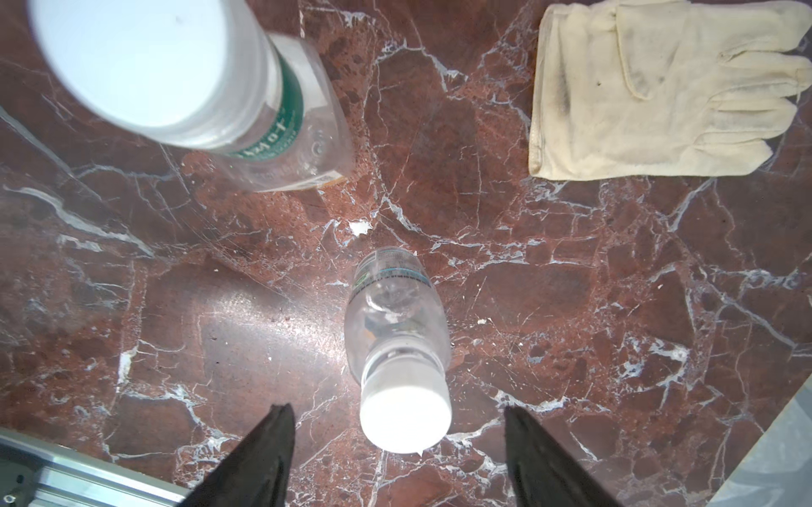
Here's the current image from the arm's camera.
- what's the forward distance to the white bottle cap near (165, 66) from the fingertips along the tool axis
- 7 millimeters.
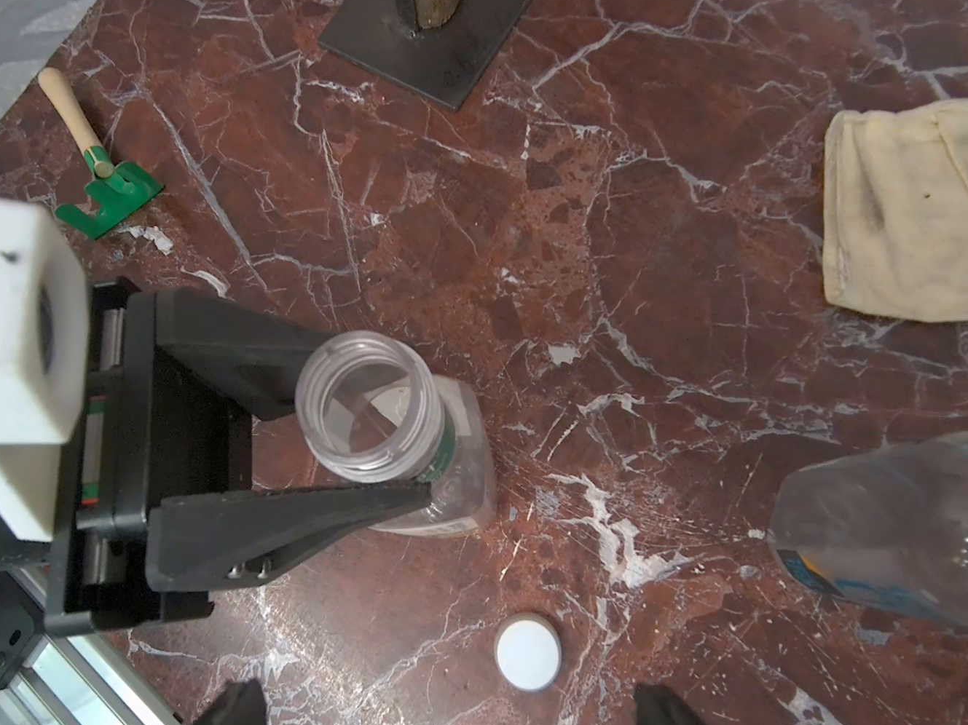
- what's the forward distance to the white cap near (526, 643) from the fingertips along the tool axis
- 149 millimeters.
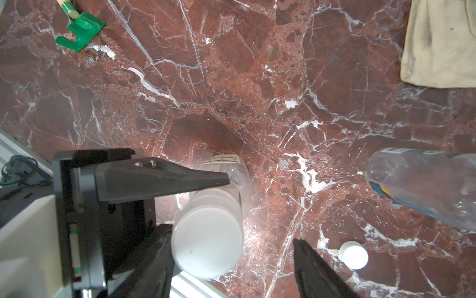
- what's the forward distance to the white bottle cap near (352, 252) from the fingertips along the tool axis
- 117 millimeters.
